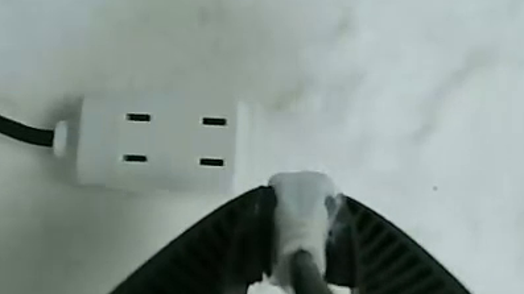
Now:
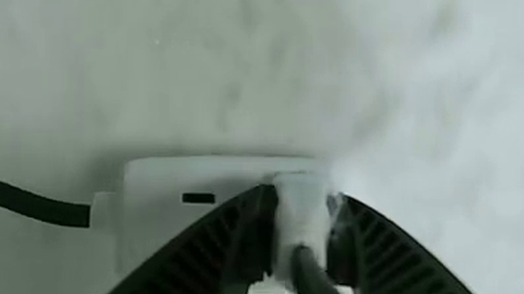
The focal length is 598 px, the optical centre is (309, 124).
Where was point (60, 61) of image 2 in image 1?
[62, 67]
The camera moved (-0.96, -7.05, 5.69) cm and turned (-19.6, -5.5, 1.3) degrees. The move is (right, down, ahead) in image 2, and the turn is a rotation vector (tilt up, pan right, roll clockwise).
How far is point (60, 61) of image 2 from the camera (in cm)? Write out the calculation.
Same point in image 1: (62, 67)
Lens distortion: small
With the camera's turn undone = (62, 67) rotated by (19.6, 5.5, -1.3) degrees = (104, -144)
Parallax in y = -144 - 61 = -205 px
Pixels from centre = -144 - 124 = -268 px
Depth = (focal length * move down - pixels from centre * move ahead) / parallax = (598 * (-7.05) - (-268) * 5.69) / (-205) = (-4215.9 - (-1524.92)) / (-205) = -2690.98 / (-205) = 13.1 cm
